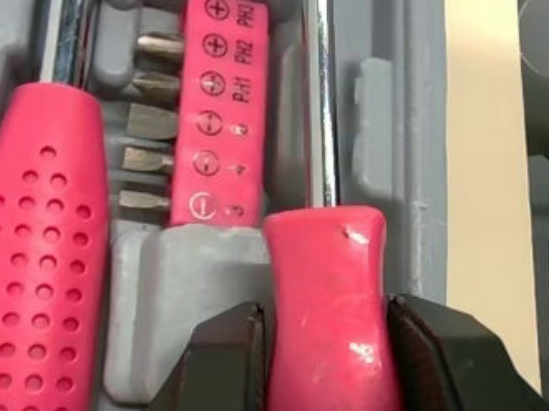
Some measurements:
Input: Could you estimate how far point x=259, y=345 is from the camera in centimetres? A rough figure will do. Leave out the unit.
Output: 9
Input: Quick sanity check: point x=292, y=168 more than 9 centimeters out from the camera? (yes/no)
Output: Yes.
Input: What's the camera depth reading for point x=60, y=7 in centimetres? A rough figure will do. Leave out the unit.
Output: 12
Input: I need to know which of point x=27, y=90 and point x=518, y=209 is farther from the camera.
Output: point x=518, y=209
